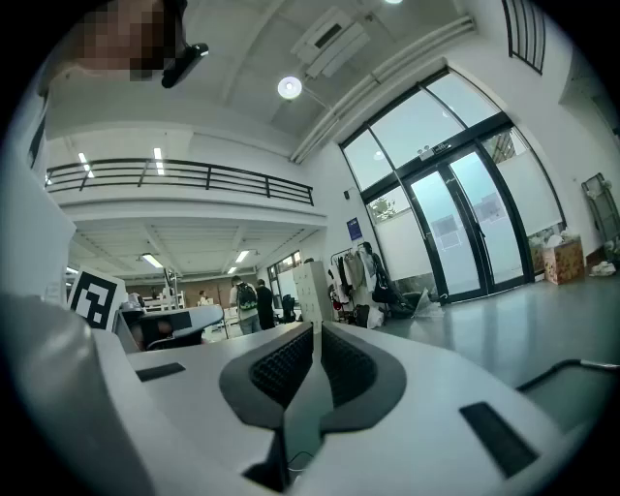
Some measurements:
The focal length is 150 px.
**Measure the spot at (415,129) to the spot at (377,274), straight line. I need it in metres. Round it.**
3.20 m

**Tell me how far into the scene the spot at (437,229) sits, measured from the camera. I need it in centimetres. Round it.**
222 cm

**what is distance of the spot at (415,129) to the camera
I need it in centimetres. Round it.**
220 cm

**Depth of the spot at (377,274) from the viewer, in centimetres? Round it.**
261 cm

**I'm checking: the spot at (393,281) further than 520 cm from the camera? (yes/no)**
no

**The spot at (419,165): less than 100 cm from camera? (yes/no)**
no

